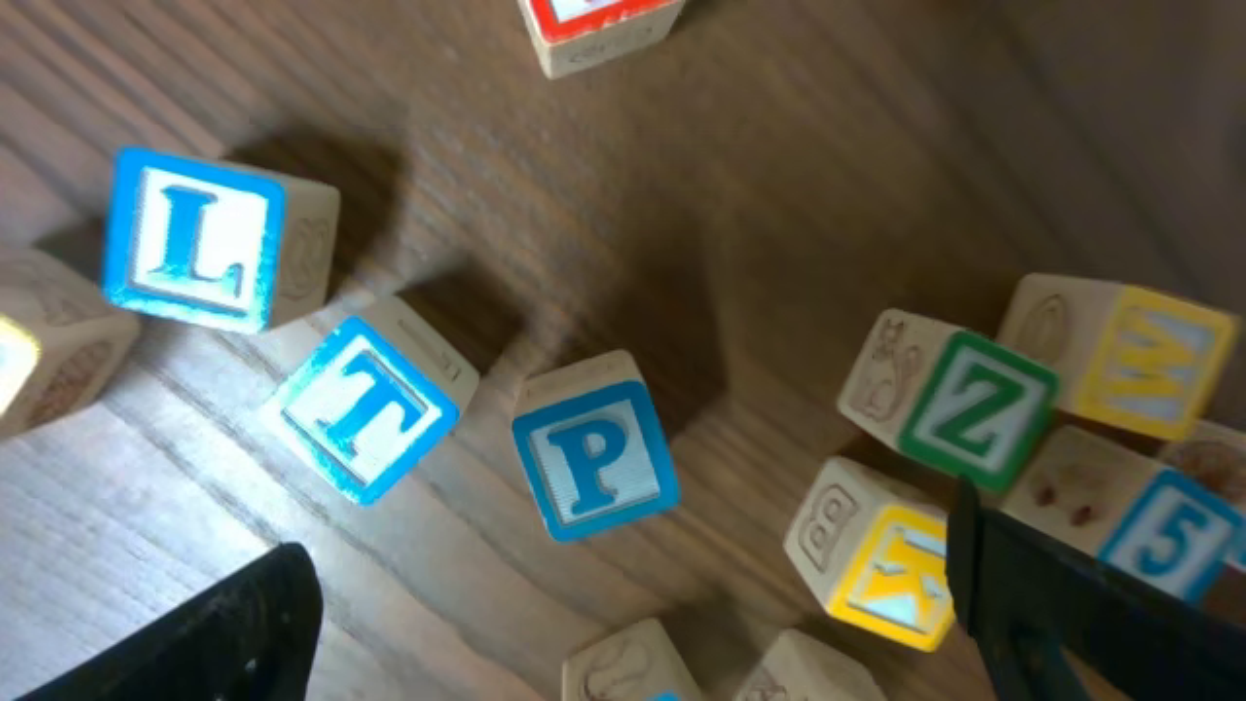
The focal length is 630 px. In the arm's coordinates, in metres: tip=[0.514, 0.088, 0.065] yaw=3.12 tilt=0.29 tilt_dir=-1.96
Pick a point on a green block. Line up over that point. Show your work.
Green block: pixel (976, 425)
Going straight down, the gripper lands at: (597, 485)
Offset right in the image: about 0.083 m
Offset up in the image: about 0.011 m
Image right, in the arm's axes = (cos(yaw), sin(yaw)) = (cos(3.12), sin(3.12)) = (-1.000, 0.022)
Image up, in the arm's axes = (-sin(yaw), cos(yaw)) = (-0.022, -1.000)
Move = offset right * image right + offset up * image up = 0.083 * (-1.000, 0.022) + 0.011 * (-0.022, -1.000) = (-0.083, -0.009) m
Goal = tip + move = (0.514, 0.088) + (-0.083, -0.009) = (0.431, 0.079) m
Distance to move = sqrt((-0.083)^2 + (-0.009)^2) = 0.083 m
Lined up before the move (within 0.02 m)? 0.083 >= 0.02, so no
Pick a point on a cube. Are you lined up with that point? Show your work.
Cube: pixel (590, 441)
Going straight down, the gripper lands at: (597, 485)
Offset right in the image: about -0.001 m
Offset up in the image: about 0.009 m
Image right, in the arm's axes = (cos(yaw), sin(yaw)) = (cos(3.12), sin(3.12)) = (-1.000, 0.022)
Image up, in the arm's axes = (-sin(yaw), cos(yaw)) = (-0.022, -1.000)
Move = offset right * image right + offset up * image up = -0.001 * (-1.000, 0.022) + 0.009 * (-0.022, -1.000) = (0.001, -0.009) m
Goal = tip + move = (0.514, 0.088) + (0.001, -0.009) = (0.515, 0.079) m
Distance to move = sqrt(0.001^2 + (-0.009)^2) = 0.009 m
Lined up (within 0.02 m)? 0.009 < 0.02, so yes
